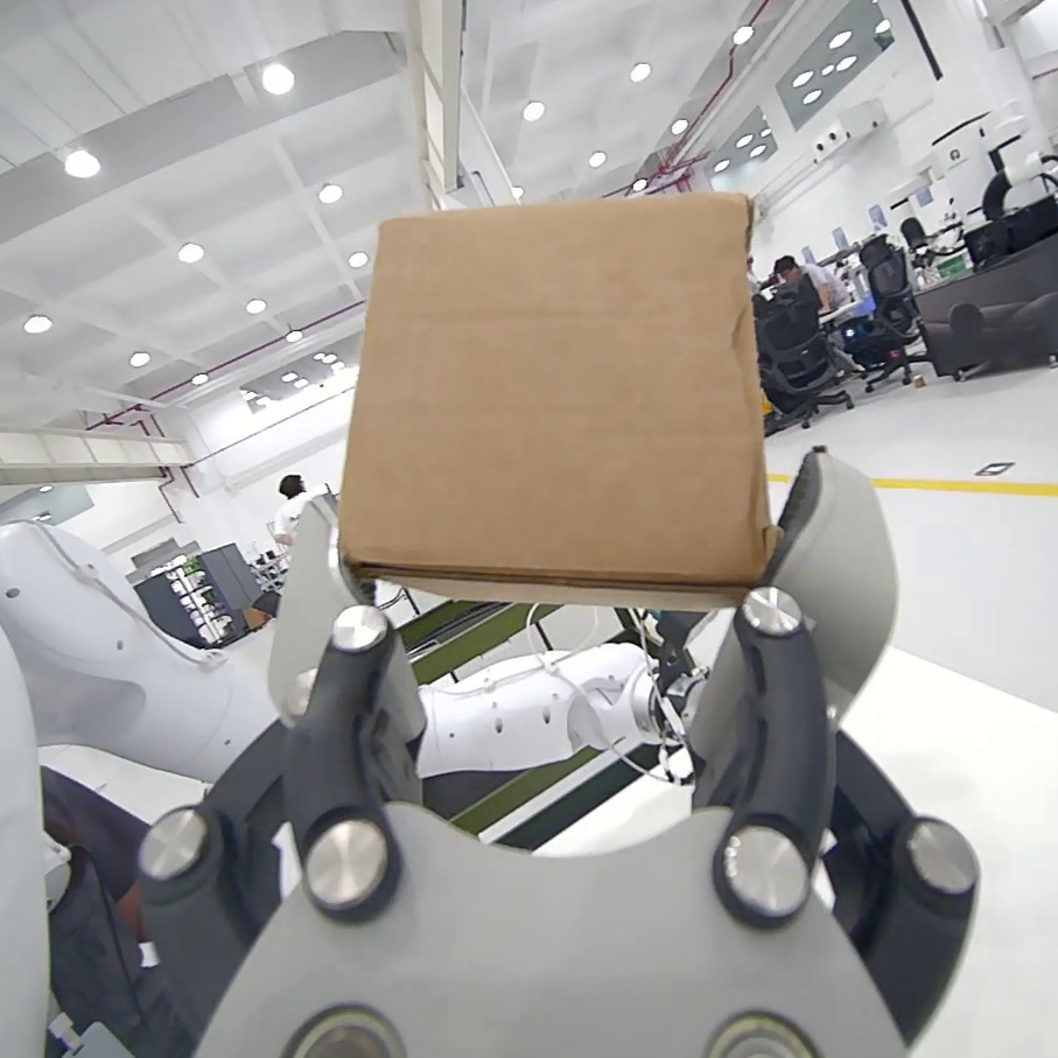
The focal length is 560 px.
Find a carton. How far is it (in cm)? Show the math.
Pixel: (549, 393)
Edges: (354, 401), (761, 401)
Apparent span = 761 - 354 = 407 px
True span: about 7.9 cm
Distance = focal length * true span / apparent span = 560 * 7.9 / 407 = 10.9 cm
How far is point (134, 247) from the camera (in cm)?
414.9
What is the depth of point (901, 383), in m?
3.82
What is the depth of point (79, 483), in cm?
523.5
